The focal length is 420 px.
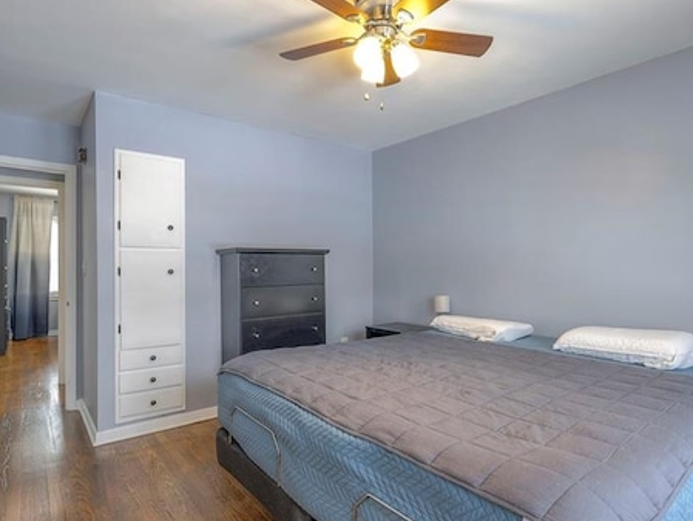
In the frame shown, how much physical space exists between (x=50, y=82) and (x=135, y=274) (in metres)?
1.42

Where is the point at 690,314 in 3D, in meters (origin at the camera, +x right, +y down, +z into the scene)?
(2.05, 0.32, 2.39)

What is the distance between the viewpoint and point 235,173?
389 cm

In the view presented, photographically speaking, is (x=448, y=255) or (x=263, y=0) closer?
(x=263, y=0)

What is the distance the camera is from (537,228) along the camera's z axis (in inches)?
126

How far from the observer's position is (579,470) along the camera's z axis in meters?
1.08

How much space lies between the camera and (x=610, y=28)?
2.22 m

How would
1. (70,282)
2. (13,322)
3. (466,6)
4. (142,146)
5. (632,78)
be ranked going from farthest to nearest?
(13,322)
(70,282)
(142,146)
(632,78)
(466,6)

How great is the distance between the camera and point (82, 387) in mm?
3927

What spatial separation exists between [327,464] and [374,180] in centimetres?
369

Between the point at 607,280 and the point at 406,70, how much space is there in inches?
77.0

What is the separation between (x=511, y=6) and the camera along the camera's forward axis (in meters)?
2.05

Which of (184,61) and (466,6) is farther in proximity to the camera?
(184,61)

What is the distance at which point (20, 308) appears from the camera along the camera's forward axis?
7.64 m

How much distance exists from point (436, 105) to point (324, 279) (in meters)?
1.85

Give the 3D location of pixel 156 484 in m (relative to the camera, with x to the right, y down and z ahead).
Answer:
(-1.10, 1.31, 2.57)

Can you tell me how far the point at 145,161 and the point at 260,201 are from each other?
100cm

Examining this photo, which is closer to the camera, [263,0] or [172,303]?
[263,0]

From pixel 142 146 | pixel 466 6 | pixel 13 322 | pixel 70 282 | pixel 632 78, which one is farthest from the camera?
pixel 13 322

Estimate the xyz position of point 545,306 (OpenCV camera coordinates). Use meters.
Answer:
(1.53, 0.35, 3.15)

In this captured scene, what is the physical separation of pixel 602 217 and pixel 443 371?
166 centimetres

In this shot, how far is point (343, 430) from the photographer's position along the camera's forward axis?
1544mm

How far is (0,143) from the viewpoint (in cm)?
366
